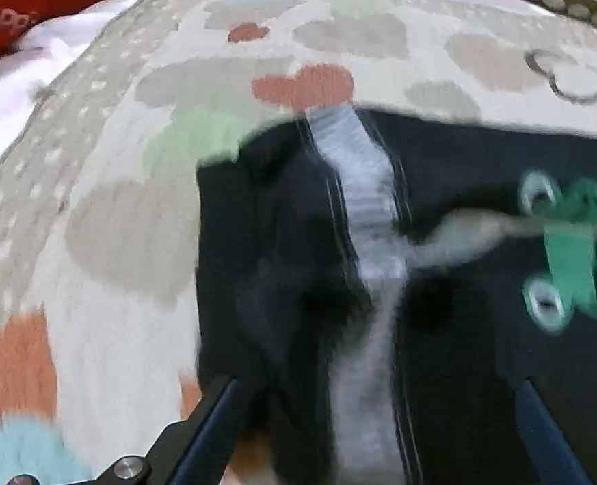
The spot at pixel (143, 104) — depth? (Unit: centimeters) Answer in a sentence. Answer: From where the picture was taken, the spot at pixel (143, 104) is about 34.4 centimeters away.
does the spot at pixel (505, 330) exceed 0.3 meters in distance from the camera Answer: No
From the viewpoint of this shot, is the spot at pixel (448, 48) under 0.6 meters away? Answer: Yes
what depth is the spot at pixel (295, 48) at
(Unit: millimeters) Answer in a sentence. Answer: In this image, the depth of the spot at pixel (295, 48) is roughly 394 millimeters.
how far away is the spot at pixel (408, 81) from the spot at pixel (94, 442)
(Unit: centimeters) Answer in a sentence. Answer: The distance of the spot at pixel (94, 442) from the spot at pixel (408, 81) is about 36.9 centimeters.
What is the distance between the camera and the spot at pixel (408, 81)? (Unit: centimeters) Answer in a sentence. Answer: Along the camera's viewing axis, the spot at pixel (408, 81) is 36.2 centimeters out.
